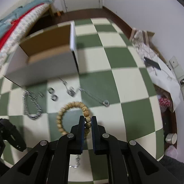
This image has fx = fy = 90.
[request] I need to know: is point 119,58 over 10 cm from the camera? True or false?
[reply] true
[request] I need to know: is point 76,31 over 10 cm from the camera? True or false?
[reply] true
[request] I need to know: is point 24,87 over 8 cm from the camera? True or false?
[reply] true
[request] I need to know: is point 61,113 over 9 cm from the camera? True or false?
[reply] true
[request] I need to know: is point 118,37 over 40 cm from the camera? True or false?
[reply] false
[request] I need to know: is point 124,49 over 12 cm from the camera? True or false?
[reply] true
